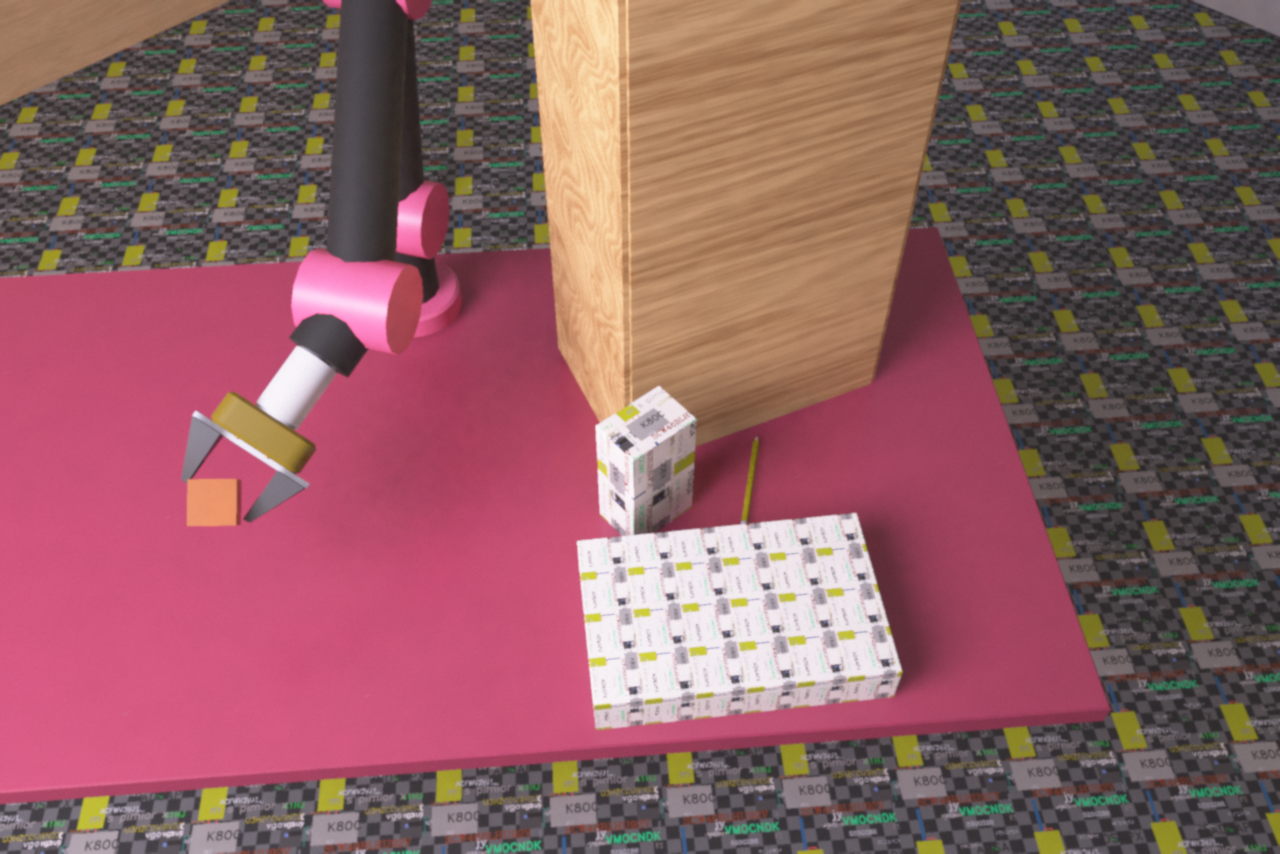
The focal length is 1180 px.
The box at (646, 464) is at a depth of 122 cm.
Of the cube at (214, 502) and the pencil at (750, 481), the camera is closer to the cube.
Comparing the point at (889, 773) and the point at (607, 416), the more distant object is the point at (889, 773).
